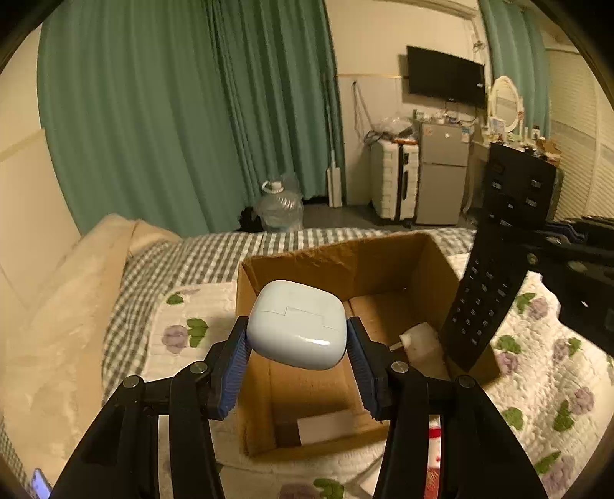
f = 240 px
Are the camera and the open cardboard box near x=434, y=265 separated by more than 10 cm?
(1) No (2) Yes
2

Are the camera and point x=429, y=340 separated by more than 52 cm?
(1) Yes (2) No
2

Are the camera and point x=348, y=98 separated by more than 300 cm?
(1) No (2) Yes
1

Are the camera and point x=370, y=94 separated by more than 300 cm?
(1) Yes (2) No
2

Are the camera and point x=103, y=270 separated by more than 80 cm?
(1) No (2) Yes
1

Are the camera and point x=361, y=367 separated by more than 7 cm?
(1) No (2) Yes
2

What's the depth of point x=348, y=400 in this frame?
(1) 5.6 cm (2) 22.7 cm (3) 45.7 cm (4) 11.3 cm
2

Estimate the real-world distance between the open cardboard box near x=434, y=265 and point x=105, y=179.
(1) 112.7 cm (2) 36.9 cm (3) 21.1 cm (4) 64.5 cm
1

